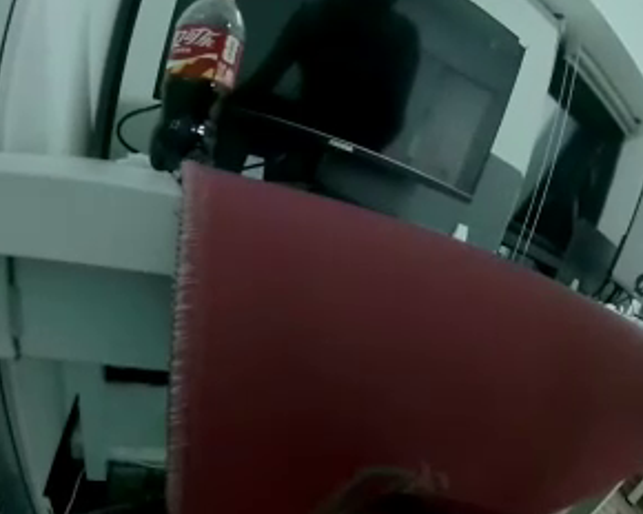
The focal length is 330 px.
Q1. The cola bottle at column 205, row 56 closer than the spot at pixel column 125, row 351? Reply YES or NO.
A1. NO

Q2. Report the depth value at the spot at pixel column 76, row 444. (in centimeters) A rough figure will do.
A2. That's 61 centimeters.

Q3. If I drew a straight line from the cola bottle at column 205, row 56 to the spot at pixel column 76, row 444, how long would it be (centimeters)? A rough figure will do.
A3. approx 87 centimeters

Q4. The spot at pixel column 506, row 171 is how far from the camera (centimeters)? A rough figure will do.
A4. Roughly 86 centimeters from the viewpoint.

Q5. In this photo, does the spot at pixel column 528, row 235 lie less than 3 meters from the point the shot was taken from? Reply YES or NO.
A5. YES

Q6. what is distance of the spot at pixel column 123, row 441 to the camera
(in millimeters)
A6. Around 656 millimeters.

